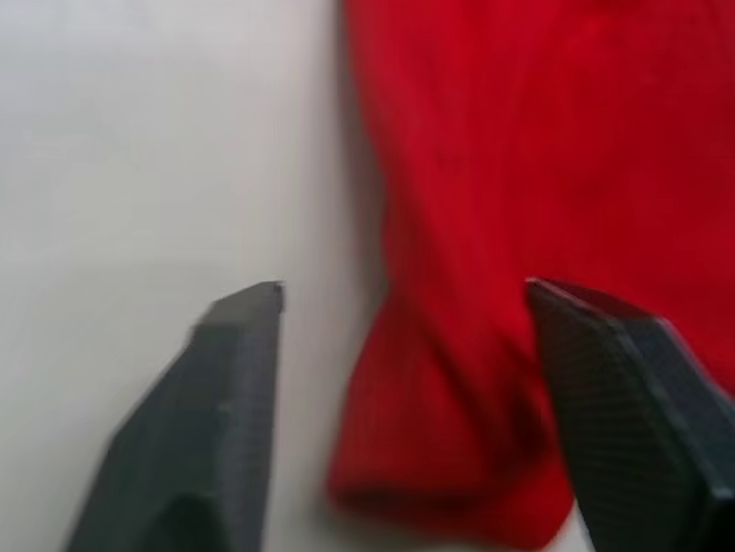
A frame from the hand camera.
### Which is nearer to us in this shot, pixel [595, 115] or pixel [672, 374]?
Pixel [672, 374].

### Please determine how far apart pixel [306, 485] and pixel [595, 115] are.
Approximately 10.4 cm.

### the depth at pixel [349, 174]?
Approximately 13.5 cm.

